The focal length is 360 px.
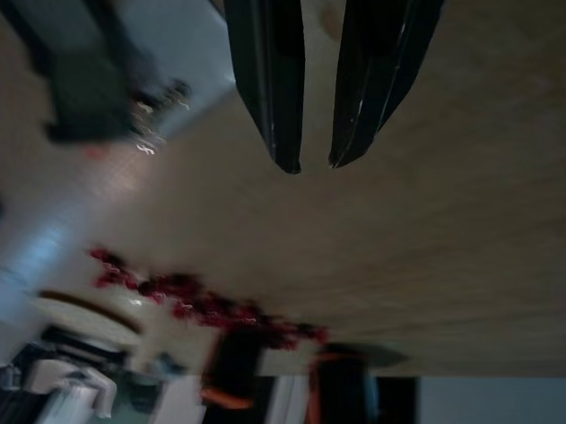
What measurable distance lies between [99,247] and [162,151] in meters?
0.188

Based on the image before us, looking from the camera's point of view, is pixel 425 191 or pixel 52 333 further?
pixel 52 333

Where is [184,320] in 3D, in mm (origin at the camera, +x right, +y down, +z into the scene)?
(-127, 141, 462)

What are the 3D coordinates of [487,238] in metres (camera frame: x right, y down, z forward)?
(0.119, 0.016, 0.208)

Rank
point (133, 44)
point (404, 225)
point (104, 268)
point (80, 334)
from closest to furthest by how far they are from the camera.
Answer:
point (133, 44)
point (404, 225)
point (104, 268)
point (80, 334)

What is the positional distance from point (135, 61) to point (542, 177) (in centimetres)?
19.5

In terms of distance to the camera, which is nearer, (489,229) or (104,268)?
(489,229)

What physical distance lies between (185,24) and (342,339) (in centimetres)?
34.9

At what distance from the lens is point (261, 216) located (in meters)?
0.242

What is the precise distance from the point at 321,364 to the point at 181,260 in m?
0.211

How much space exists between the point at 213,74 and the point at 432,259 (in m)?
0.177

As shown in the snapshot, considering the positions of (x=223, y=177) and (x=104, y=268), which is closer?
(x=223, y=177)

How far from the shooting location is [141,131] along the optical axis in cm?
20.0

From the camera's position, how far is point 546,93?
134 millimetres

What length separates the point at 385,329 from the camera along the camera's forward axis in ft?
1.148

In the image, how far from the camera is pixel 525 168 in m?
0.163

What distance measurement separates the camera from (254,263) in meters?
0.299

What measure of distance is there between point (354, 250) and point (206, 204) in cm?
10.7

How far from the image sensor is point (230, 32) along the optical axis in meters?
0.070

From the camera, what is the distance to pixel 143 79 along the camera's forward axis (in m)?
0.171

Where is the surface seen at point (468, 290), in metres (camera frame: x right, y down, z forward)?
(0.135, 0.057, 0.259)

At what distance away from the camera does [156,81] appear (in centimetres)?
17.0

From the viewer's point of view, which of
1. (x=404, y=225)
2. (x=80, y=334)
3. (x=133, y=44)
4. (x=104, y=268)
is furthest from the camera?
(x=80, y=334)
